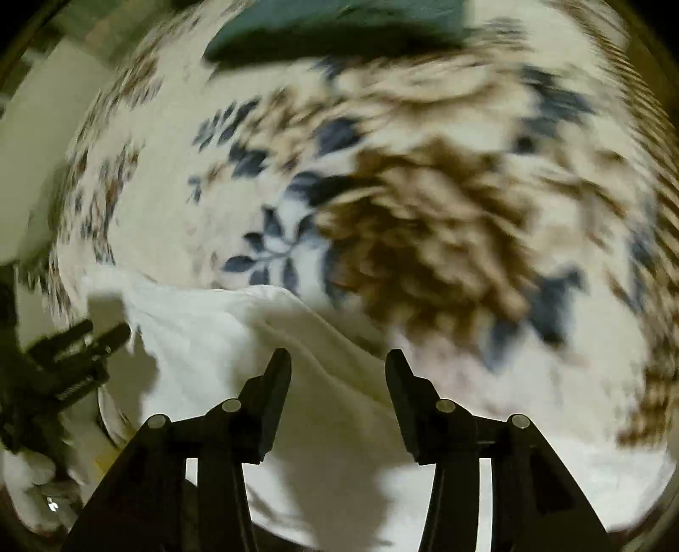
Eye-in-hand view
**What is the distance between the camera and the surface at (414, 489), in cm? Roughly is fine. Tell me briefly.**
15 cm from the camera.

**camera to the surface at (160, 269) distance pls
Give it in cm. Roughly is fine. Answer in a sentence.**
It's about 22 cm away.

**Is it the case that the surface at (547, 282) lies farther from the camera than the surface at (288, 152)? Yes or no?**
no

